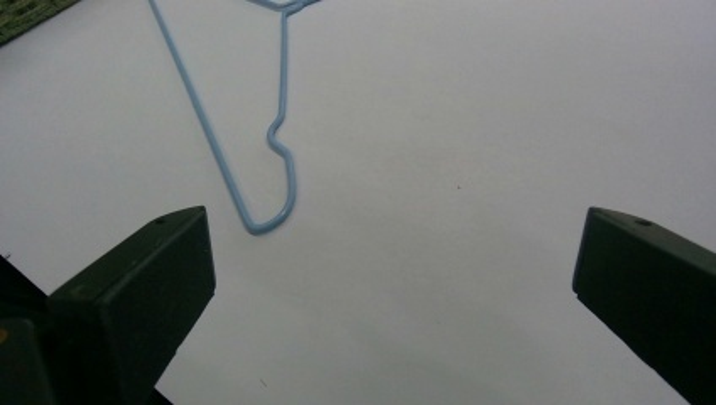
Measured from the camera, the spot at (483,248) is 0.19 m away.
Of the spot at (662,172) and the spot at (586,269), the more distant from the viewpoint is the spot at (662,172).
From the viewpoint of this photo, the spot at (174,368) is 0.18 m away.
